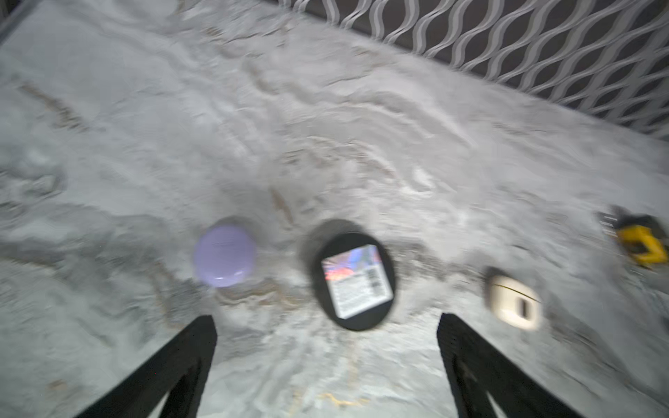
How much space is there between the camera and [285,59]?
32.3cm

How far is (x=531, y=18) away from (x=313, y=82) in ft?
1.280

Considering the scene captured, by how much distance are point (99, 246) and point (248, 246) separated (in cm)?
12.0

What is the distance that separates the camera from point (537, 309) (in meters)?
0.256

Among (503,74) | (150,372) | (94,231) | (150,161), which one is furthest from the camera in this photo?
(503,74)

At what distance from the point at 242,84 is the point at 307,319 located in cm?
26.2

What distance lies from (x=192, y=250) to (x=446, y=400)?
27.0 cm

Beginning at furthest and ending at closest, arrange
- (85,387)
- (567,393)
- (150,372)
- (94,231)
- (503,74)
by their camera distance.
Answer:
(503,74)
(567,393)
(94,231)
(85,387)
(150,372)

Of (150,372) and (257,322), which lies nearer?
(150,372)

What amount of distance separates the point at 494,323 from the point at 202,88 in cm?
41.7

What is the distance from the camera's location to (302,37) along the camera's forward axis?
13.66 inches

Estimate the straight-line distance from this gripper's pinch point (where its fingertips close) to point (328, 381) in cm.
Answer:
14.4

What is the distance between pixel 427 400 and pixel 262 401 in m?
0.149

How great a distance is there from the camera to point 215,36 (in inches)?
12.06

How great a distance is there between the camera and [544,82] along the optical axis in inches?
19.15

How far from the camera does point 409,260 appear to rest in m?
0.263

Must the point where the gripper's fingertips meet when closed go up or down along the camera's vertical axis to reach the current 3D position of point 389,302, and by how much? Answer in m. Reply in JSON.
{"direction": "down", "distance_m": 0.040}

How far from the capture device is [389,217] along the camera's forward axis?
0.276 meters

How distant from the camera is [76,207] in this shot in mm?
200

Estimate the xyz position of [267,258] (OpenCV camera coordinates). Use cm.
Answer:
(-5.9, 5.4, 22.4)

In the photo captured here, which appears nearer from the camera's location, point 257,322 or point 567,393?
point 257,322

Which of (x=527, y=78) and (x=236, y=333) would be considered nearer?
(x=236, y=333)

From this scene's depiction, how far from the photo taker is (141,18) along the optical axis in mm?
287

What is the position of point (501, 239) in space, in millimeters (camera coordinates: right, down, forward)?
(226, 52, 308)

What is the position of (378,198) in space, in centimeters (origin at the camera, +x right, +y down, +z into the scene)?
(5.8, 0.1, 28.1)

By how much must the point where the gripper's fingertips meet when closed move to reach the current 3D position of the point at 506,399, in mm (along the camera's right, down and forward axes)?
(47, 0, -33)

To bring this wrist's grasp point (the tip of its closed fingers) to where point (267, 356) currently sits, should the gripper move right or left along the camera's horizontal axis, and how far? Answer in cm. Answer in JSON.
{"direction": "left", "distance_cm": 5.3}
